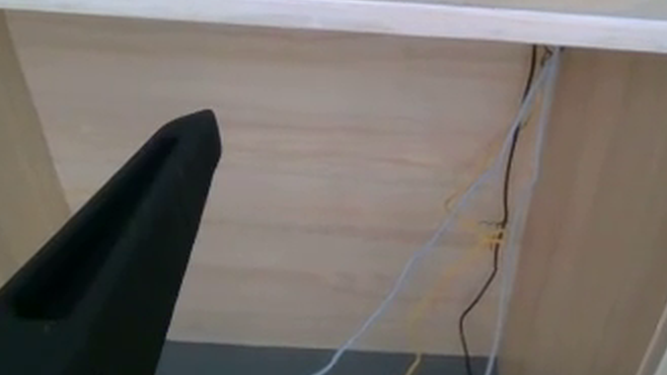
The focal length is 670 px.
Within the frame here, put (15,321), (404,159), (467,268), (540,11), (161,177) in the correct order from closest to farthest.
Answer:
(15,321)
(161,177)
(540,11)
(404,159)
(467,268)

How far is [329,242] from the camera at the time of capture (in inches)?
43.07

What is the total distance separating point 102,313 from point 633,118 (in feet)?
1.822

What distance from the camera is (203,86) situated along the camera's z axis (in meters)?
0.930

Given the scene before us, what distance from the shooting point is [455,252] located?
1.053 metres

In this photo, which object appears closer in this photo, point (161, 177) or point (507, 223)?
point (161, 177)

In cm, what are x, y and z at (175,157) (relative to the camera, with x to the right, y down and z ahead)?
(-2.6, -0.5, 11.6)

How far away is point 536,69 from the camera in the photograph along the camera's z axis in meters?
0.816

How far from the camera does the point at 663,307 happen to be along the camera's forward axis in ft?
1.588

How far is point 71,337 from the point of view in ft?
0.271

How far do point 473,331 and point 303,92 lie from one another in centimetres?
54.2

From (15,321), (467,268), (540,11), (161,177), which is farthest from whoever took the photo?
(467,268)

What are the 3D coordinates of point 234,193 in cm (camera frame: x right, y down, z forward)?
(-14.9, 0.9, 105.3)

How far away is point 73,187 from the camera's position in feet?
3.582

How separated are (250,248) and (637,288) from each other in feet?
2.320

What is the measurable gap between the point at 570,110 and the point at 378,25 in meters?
0.477

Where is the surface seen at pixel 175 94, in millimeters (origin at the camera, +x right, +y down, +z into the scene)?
(-213, -128, 944)

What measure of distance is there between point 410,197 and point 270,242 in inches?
9.99

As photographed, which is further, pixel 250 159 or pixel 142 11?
pixel 250 159

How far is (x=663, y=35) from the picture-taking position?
32.4 cm

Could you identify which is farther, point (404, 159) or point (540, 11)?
point (404, 159)

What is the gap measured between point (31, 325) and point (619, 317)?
58.8 centimetres

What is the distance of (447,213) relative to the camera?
3.321ft
